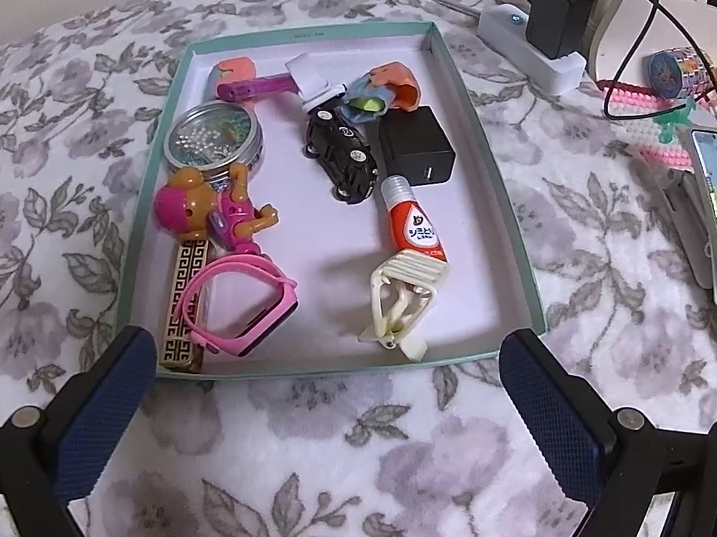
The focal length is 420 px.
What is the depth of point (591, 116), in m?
0.313
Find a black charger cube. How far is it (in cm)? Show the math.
Position in the image: (416, 145)
Endpoints: (379, 149), (450, 143)
Size in pixels = sqrt((450 - 379)**2 + (149 - 143)**2) = 71 px
Real size ~ 4.7 cm
Depth = focal length * real size / size in pixels = 420 * 4.7 / 71 = 27.8 cm
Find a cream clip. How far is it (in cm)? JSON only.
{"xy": [401, 307], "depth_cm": 19.5}
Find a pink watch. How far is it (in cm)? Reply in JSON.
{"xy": [243, 307], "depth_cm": 23.7}
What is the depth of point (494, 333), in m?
0.217
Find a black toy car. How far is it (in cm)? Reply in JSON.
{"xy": [342, 155], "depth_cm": 26.0}
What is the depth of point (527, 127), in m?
0.308
